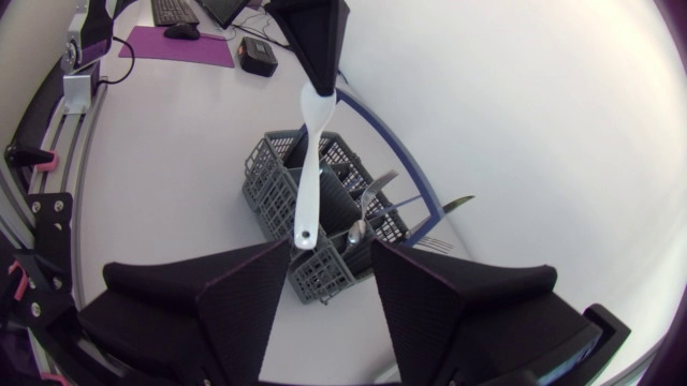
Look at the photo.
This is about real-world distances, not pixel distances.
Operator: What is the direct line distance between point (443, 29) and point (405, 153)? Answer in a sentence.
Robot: A string stretched from point (443, 29) to point (405, 153) would measure 753 mm.
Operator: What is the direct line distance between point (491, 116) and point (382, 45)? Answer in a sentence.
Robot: A string stretched from point (491, 116) to point (382, 45) would measure 537 mm.
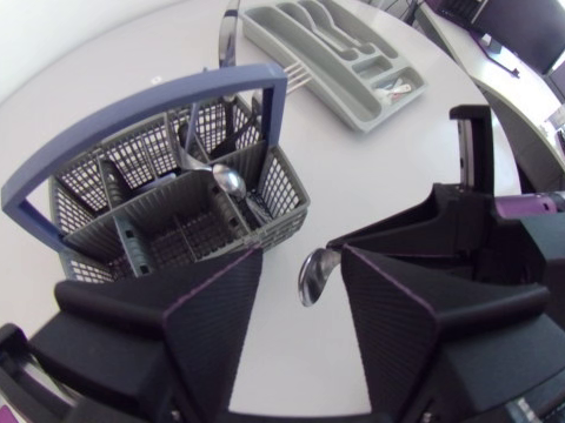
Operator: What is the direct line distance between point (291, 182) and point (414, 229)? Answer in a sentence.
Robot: A string stretched from point (291, 182) to point (414, 229) would measure 137 mm.
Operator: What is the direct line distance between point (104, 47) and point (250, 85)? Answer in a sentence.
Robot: A string stretched from point (104, 47) to point (250, 85) would measure 518 mm.
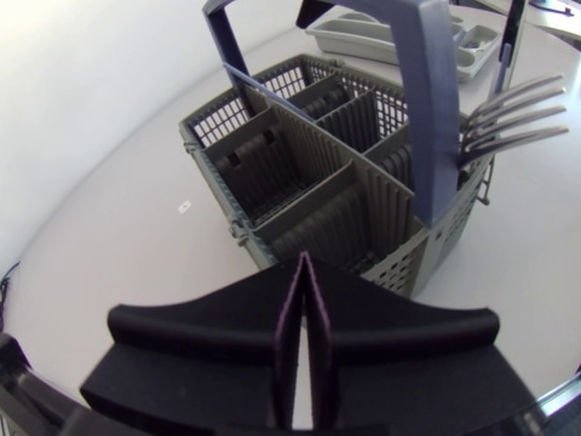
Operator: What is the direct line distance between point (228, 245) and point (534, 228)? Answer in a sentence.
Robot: A string stretched from point (228, 245) to point (534, 228) would measure 317 mm.
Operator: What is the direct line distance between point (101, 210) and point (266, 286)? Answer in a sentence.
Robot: A string stretched from point (101, 210) to point (266, 286) would measure 487 mm.
